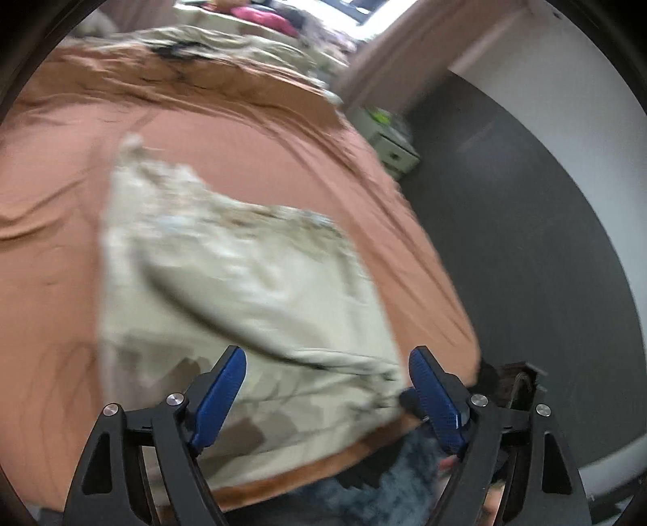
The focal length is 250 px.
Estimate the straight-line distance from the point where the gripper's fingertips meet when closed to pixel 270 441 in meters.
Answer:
0.15

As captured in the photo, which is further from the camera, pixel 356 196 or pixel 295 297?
pixel 356 196

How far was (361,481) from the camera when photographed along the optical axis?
635mm

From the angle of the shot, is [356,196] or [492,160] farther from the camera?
[492,160]

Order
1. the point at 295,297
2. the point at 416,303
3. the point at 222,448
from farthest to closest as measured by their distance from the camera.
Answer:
the point at 416,303 > the point at 295,297 > the point at 222,448

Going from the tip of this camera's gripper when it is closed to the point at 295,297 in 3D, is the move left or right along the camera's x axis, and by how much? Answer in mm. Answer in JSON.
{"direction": "left", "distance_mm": 36}

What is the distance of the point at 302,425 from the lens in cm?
22.3

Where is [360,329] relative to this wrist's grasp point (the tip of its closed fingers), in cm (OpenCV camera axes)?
(5.2, 3.6, 22.2)

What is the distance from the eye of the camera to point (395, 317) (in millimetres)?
428

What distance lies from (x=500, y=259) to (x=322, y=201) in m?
1.23

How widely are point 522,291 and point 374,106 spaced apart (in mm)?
1546

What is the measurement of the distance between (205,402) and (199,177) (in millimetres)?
372

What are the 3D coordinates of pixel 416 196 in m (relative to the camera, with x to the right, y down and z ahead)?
(0.645, -0.601, 1.612)

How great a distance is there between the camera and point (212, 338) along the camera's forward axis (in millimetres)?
217

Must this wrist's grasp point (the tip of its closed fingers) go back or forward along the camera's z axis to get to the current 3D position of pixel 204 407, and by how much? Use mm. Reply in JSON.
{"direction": "back", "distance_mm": 63}

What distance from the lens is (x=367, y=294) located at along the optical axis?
1.300 ft

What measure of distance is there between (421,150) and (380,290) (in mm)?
1586

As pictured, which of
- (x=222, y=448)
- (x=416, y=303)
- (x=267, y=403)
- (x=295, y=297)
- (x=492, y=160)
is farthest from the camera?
(x=492, y=160)

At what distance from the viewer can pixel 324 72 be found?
1225mm

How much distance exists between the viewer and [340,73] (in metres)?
1.20

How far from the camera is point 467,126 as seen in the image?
123.3 centimetres

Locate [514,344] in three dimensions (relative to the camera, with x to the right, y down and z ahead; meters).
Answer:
(1.075, 0.363, 1.083)

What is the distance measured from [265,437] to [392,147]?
1631 mm

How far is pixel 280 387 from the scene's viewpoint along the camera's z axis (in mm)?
229

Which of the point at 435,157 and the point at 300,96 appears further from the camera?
the point at 435,157

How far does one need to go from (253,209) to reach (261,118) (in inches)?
15.65

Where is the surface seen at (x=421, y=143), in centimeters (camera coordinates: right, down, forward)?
(70.8, -101.0, 153.2)
